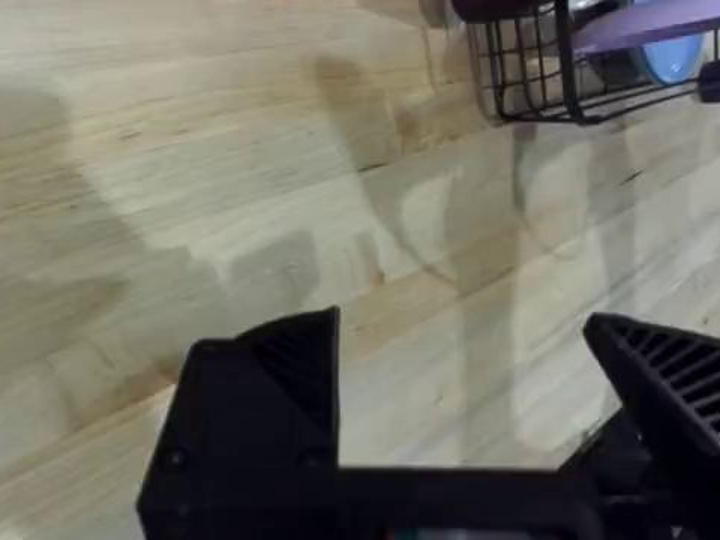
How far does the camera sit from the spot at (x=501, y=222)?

0.518 m

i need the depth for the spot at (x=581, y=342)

0.625 m

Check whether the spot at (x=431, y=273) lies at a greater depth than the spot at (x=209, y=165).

yes

